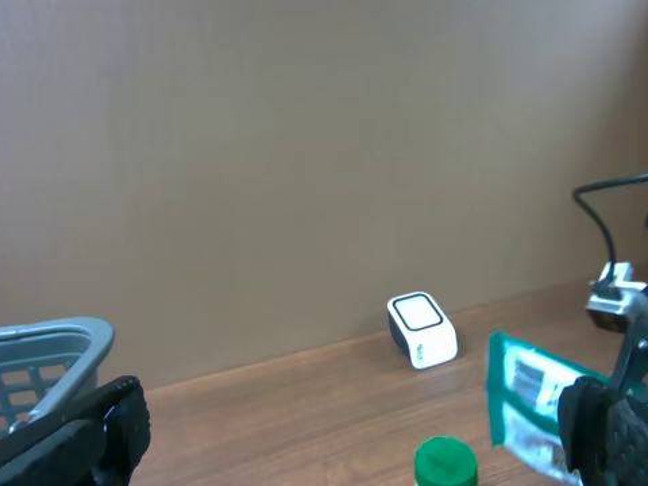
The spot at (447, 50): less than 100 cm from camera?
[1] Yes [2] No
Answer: 1
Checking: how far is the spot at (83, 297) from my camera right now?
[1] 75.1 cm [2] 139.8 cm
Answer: 1
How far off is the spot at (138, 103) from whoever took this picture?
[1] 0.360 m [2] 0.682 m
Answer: 2
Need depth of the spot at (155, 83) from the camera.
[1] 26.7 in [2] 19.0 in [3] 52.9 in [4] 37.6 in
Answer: 1
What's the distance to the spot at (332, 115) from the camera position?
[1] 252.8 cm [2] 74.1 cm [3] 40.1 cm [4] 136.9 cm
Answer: 2
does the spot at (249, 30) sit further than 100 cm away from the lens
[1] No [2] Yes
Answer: 1
